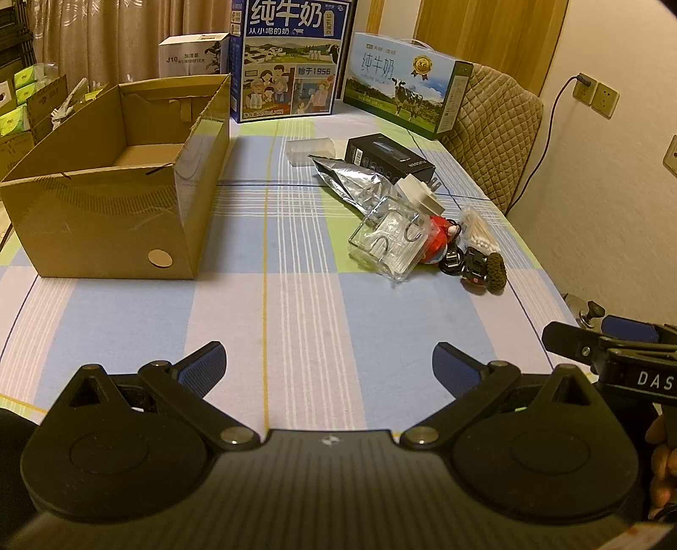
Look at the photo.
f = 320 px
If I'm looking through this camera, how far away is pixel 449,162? It's 59.3 centimetres away.
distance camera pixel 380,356 I'd estimate 27.0 centimetres.
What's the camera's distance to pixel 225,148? I'd estimate 47.9 centimetres.
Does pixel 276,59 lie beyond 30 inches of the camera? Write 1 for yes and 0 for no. 0
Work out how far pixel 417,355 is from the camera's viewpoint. Roughly 27.4 centimetres from the viewpoint.
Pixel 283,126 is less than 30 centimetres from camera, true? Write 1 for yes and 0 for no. 0
